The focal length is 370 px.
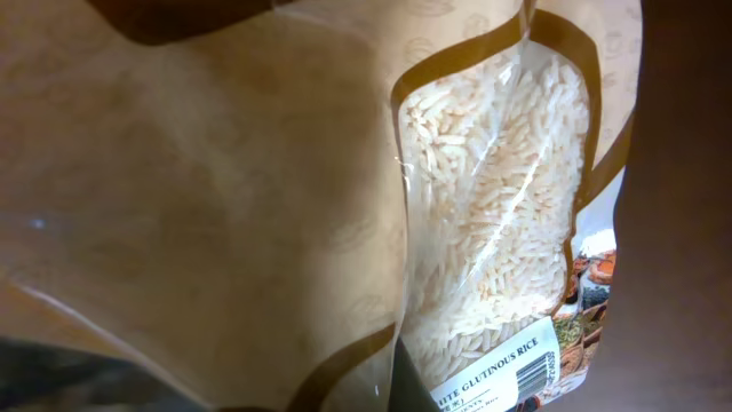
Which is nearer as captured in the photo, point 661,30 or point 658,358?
point 658,358

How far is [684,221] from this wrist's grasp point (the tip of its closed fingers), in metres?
0.357

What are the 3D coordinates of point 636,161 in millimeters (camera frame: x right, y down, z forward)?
(247, -39, 332)

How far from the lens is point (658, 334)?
0.309 meters

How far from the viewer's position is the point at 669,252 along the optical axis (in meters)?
0.316

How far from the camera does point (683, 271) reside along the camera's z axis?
31.2 centimetres

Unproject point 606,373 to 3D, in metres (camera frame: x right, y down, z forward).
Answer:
(0.208, 0.143, 0.312)

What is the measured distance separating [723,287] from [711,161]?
10.7 cm

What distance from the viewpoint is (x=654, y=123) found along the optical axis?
1.095ft

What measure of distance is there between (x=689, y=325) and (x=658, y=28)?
0.883ft

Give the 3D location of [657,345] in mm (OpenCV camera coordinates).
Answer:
(247, 117, 308)

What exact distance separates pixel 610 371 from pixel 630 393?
22mm

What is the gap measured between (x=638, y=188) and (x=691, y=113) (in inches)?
3.20

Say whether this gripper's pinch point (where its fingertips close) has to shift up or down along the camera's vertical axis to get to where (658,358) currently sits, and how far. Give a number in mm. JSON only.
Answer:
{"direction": "down", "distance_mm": 93}

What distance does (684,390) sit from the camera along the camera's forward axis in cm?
29.9

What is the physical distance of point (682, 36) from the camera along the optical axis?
1.115ft

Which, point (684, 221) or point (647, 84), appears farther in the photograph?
point (647, 84)

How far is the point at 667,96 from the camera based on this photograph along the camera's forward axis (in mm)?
335

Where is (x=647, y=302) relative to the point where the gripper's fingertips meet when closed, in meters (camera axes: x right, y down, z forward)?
(0.244, 0.048, 0.219)

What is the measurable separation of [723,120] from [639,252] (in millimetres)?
137

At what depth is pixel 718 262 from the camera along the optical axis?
0.307 metres

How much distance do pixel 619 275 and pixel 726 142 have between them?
147mm

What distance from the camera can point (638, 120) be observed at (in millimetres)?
337
